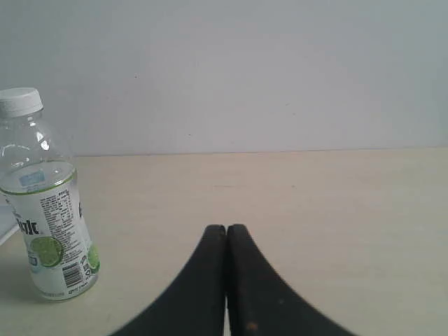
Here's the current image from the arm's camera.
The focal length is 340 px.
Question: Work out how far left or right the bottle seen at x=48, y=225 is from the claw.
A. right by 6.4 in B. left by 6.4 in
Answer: B

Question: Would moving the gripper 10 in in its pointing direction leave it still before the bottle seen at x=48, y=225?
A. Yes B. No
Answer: B

